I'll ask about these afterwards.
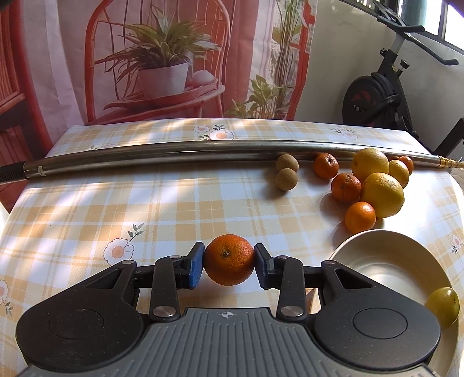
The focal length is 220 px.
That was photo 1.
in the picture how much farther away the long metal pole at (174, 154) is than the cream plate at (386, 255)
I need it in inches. 3.2
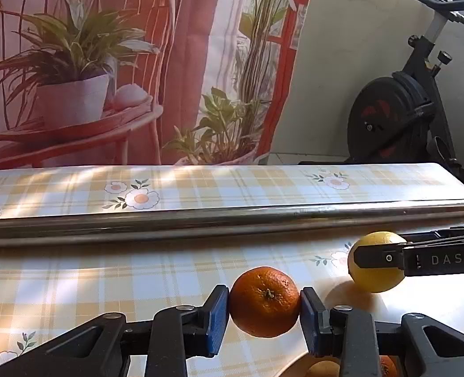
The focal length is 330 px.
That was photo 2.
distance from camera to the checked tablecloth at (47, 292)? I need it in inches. 9.1
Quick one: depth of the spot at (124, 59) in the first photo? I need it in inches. 14.6
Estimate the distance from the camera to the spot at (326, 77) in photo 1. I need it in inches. 46.0
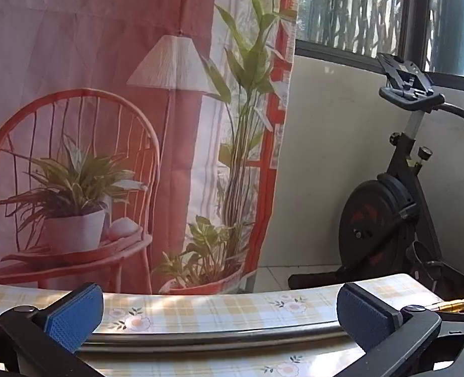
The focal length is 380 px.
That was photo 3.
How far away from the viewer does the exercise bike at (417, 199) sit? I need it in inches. 48.1
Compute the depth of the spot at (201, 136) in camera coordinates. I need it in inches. 36.2
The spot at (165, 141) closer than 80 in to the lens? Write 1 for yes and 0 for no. 1
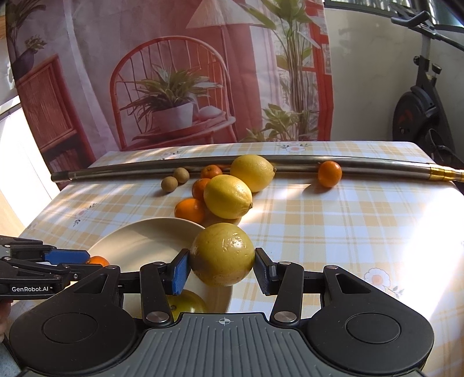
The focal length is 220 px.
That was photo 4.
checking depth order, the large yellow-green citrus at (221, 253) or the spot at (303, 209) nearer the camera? large yellow-green citrus at (221, 253)
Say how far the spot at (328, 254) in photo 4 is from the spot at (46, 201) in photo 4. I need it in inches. 56.3
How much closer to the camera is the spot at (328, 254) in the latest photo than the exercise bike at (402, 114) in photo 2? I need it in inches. 36.0
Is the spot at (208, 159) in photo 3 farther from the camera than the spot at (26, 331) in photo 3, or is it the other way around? spot at (208, 159) in photo 3
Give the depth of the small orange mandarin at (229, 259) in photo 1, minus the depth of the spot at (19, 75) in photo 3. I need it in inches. -16.1
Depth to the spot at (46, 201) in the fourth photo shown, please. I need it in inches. 39.4
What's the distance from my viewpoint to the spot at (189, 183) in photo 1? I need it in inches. 9.8
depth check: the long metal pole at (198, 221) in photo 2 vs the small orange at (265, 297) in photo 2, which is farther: long metal pole
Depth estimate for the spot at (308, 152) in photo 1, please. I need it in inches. 10.9
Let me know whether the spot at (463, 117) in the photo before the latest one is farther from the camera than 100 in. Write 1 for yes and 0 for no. 0
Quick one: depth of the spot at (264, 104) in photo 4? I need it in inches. 29.9
